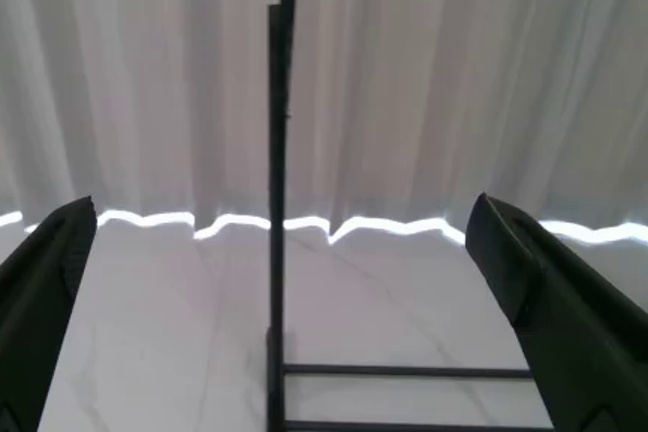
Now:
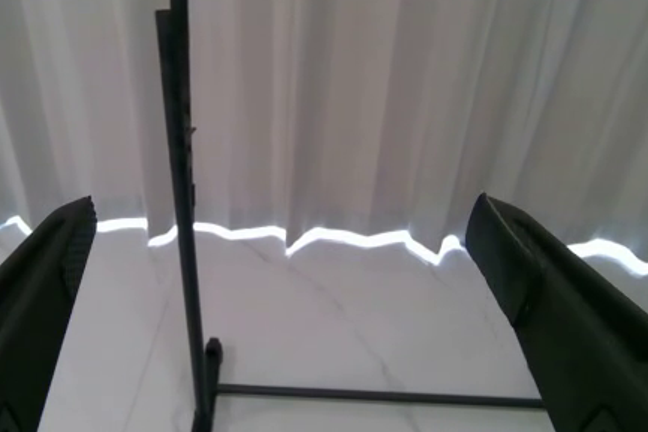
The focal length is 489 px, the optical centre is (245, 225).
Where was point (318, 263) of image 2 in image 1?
[361, 251]
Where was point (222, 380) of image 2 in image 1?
[287, 361]
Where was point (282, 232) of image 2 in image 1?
[324, 222]
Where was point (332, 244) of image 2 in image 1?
[373, 232]
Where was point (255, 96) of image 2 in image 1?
[301, 90]
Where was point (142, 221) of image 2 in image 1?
[187, 215]
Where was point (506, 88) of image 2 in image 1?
[544, 79]
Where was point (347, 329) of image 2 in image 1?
[399, 312]
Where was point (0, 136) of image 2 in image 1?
[51, 134]
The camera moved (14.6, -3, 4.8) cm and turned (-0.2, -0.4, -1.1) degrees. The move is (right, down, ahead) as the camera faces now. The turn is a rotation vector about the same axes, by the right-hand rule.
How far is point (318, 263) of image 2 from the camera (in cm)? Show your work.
Same point in image 1: (361, 251)
Lens distortion: small
Without the rotation = (361, 251) rotated by (0.2, 0.4, 1.1) degrees = (364, 252)
Disparity in x = 364 - 318 = 46 px
Pixels from centre = 364 - 245 = 119 px
Depth = (focal length * move right - pixels from centre * move ahead) / disparity = (489 * 14.6 - 119 * 4.8) / 46 = (7139.4 - 571.2) / 46 = 6568.2 / 46 = 142.8 cm
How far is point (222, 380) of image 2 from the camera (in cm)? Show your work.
Same point in image 1: (287, 361)
Lens distortion: small
Without the rotation = (287, 361) rotated by (0.2, 0.4, 1.1) degrees = (288, 360)
Disparity in x = 288 - 222 = 66 px
Pixels from centre = 288 - 245 = 43 px
Depth = (focal length * move right - pixels from centre * move ahead) / disparity = (489 * 14.6 - 43 * 4.8) / 66 = (7139.4 - 206.4) / 66 = 6933 / 66 = 105.0 cm
